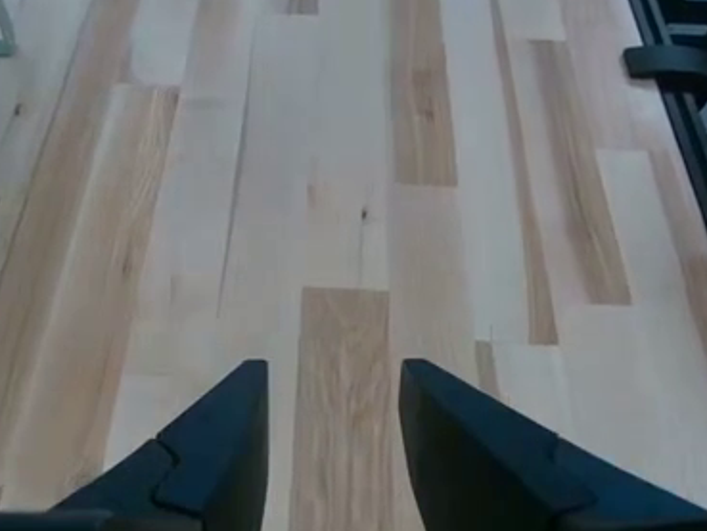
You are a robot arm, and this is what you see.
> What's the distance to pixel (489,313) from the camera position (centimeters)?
Approximately 33.8 cm
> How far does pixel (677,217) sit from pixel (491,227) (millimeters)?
Approximately 112 mm
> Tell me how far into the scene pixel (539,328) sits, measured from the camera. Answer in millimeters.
Approximately 337 mm
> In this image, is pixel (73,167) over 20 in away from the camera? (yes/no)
No
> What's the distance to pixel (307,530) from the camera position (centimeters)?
Approximately 27.0 cm
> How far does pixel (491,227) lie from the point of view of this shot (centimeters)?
Approximately 36.9 cm
